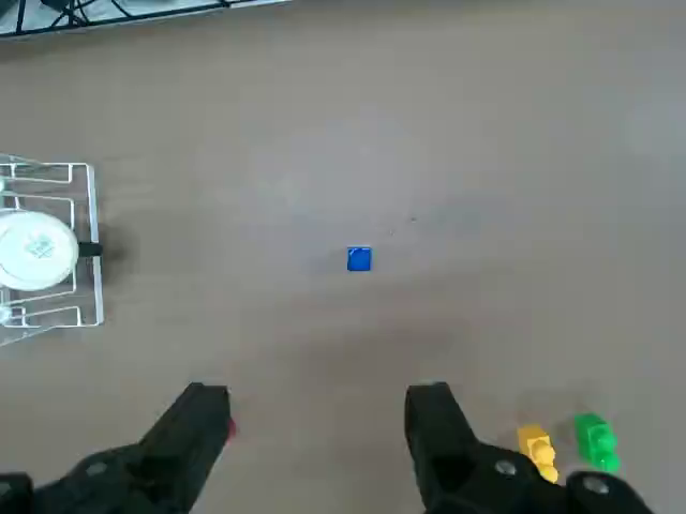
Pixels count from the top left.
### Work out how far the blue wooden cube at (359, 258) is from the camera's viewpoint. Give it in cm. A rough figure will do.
54

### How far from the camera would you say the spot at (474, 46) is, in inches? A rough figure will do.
22

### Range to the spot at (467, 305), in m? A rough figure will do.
0.59

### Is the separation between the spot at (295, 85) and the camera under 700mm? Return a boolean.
true

